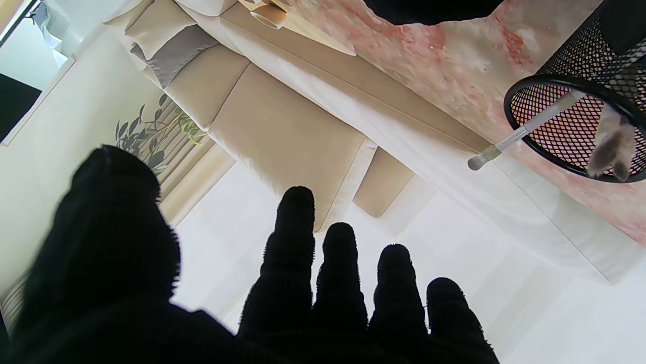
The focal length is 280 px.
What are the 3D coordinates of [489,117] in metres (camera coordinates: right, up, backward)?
(0.248, 0.105, -0.418)

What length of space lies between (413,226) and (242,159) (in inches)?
15.60

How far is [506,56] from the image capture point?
298 millimetres

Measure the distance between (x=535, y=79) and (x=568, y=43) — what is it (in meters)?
0.044

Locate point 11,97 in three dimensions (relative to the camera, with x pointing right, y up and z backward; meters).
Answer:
(-3.341, 0.941, -2.854)

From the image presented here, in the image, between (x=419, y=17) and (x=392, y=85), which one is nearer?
(x=419, y=17)

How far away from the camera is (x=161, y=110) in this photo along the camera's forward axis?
75.9 centimetres

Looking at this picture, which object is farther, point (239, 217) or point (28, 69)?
point (28, 69)

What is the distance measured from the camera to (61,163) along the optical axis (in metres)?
0.829

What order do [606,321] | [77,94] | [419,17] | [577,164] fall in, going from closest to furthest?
[577,164], [419,17], [606,321], [77,94]

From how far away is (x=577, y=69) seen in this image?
0.147m

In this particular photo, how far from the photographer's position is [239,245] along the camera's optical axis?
0.581 m

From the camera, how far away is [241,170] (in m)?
0.633

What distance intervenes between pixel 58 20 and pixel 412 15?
3270mm

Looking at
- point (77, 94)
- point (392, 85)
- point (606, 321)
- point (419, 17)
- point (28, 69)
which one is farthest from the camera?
point (28, 69)

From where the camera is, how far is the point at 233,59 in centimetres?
73.2

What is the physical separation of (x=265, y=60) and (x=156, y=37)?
0.438m

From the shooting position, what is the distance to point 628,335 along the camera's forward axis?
371mm

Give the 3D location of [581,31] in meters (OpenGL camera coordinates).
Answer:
(0.164, 0.100, -0.174)

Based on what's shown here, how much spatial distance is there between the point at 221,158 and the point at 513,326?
0.651 m

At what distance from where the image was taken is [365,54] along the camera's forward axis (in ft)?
1.885

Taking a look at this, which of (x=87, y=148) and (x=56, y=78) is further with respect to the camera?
(x=56, y=78)

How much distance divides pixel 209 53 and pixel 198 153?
0.980ft
